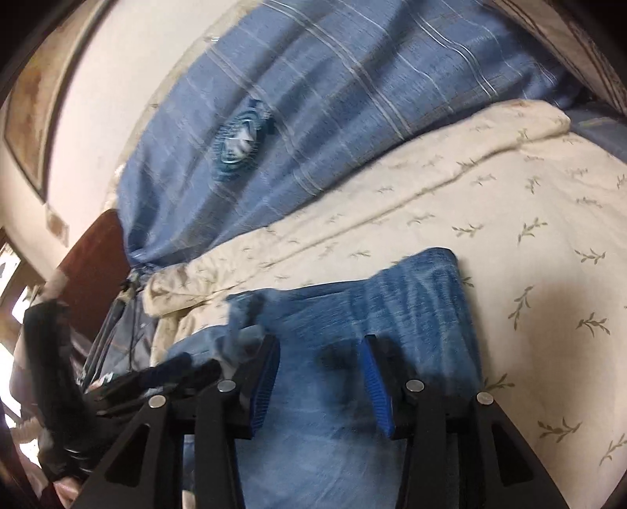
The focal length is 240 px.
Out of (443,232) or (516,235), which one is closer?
(516,235)

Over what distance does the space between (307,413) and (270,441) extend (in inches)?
1.59

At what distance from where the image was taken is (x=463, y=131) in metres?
0.200

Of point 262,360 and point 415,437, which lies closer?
point 415,437

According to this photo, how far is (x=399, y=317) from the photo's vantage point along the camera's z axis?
0.121 m

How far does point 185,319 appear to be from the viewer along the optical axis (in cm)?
46.5

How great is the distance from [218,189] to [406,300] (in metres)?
0.391

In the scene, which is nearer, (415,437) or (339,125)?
(415,437)

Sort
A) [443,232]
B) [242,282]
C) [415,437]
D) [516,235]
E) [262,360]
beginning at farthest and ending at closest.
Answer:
[242,282] > [443,232] > [516,235] > [262,360] > [415,437]

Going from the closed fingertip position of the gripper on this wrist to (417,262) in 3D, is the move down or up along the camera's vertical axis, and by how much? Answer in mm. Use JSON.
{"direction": "up", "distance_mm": 44}

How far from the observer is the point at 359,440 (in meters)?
0.104

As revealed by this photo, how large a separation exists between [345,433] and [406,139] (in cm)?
33.0

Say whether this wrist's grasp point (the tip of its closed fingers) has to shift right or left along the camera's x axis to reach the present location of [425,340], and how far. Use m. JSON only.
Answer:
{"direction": "right", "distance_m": 0.050}

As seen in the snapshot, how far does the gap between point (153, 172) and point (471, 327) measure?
651mm

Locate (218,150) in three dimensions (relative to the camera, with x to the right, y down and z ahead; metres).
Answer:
(-0.189, -0.241, 0.386)

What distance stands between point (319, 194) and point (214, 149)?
239 mm

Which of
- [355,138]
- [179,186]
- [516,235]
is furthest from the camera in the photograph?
[179,186]

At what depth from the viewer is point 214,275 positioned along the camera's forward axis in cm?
47.0

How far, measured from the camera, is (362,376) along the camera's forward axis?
12.1 centimetres

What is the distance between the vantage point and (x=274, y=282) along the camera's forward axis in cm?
31.3

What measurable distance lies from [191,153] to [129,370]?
1.606 feet

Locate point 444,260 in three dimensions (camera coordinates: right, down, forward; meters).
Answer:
(0.072, -0.009, 0.124)

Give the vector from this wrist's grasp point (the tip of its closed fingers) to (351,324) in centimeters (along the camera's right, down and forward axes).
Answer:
(1.9, -0.8, 1.1)

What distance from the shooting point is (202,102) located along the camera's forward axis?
340 millimetres

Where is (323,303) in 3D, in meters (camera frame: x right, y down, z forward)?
(0.004, 0.019, 0.165)

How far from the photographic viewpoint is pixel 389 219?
229mm

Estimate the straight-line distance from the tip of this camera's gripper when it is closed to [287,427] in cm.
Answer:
6.8
